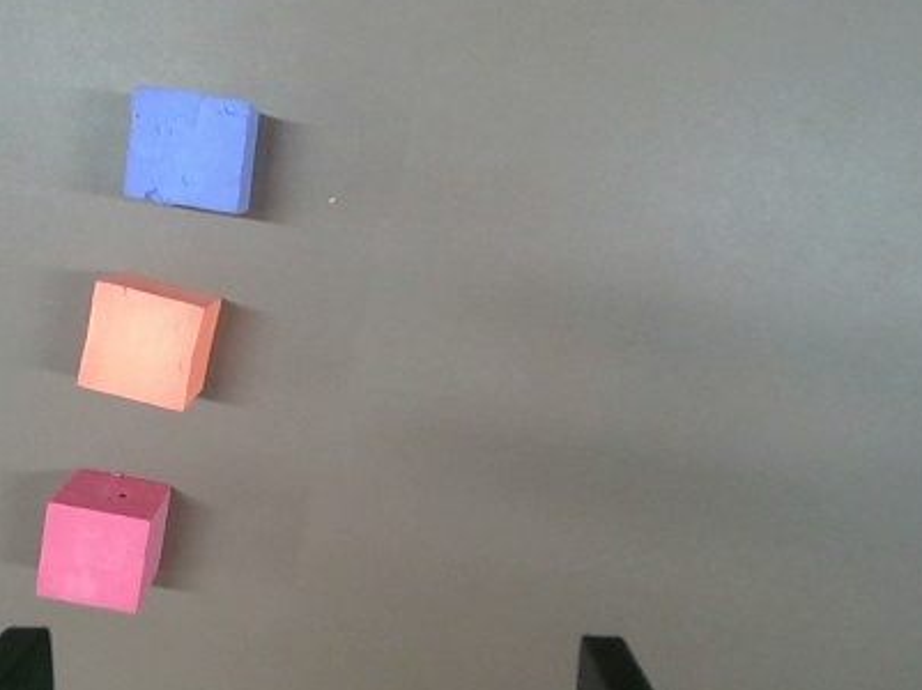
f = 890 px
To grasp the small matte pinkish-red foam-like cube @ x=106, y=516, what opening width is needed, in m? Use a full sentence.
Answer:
From the image, the width of the small matte pinkish-red foam-like cube @ x=106, y=516 is estimated at 0.065 m.
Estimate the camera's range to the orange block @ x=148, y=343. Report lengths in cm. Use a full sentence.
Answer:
From where the picture was taken, the orange block @ x=148, y=343 is about 49.4 cm away.
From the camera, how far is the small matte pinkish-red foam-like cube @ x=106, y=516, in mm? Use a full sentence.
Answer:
The z-distance from the camera to the small matte pinkish-red foam-like cube @ x=106, y=516 is 510 mm.
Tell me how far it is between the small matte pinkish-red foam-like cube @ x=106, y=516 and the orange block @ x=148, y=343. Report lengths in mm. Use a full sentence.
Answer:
A straight line from the small matte pinkish-red foam-like cube @ x=106, y=516 to the orange block @ x=148, y=343 would be 104 mm long.
